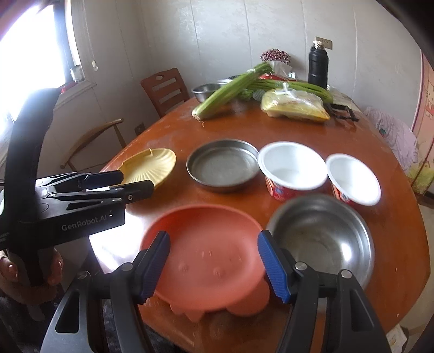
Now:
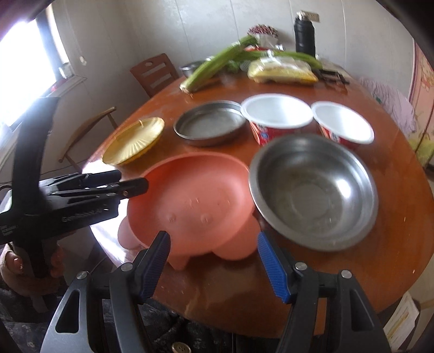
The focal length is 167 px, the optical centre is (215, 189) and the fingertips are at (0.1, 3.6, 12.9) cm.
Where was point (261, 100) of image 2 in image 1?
[278, 148]
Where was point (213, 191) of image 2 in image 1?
[225, 246]
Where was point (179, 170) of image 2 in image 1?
[192, 220]
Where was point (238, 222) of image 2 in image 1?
[249, 282]
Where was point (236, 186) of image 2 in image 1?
[248, 244]
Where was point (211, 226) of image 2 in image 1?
[223, 281]
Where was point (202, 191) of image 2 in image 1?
[215, 244]
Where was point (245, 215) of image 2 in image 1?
[256, 277]
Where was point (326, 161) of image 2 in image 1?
[332, 221]
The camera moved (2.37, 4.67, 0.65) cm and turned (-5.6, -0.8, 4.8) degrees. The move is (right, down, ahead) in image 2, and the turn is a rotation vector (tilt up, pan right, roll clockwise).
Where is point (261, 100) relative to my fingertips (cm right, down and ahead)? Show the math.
In image 1: (278, 148)
Lens distortion: too large to triangulate
Depth by eye ≈ 24.2 cm
Right of the camera ≈ 7.8 cm
Down from the camera ≈ -15.0 cm
From the fingertips = (right, down, depth) − fingertips = (7.8, -15.0, 24.2) − (0.1, 3.6, 12.9) = (7.7, -18.6, 11.3) cm
Would closing now pinch that exact spot? no
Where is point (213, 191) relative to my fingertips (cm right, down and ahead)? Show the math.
In image 1: (225, 246)
Lens distortion: small
With the camera's turn undone = (225, 246) rotated by (5.6, 0.8, -4.8) degrees = (231, 227)
Disparity in y = 227 − 191 = 36 px
Pixels from centre = 227 − 189 = 38 px
Depth = (focal length × move down − pixels from centre × move ahead) / disparity = (167 × 4.67 − 38 × 0.65) / 36 = (779.89 − 24.7) / 36 = 755.19 / 36 = 21.0 cm
Right of the camera = (x − centre x) × depth / focal length = (213 − 215) × 21.0 / 167 = -0.3 cm
Down from the camera = (y − centre y) × depth / focal length = (191 − 189) × 21.0 / 167 = 0.3 cm
From the fingertips = (right, down, depth) − fingertips = (-0.3, 0.3, 21.0) − (0.1, 3.6, 12.9) = (-0.4, -3.3, 8.1) cm
Would closing now pinch that exact spot? no
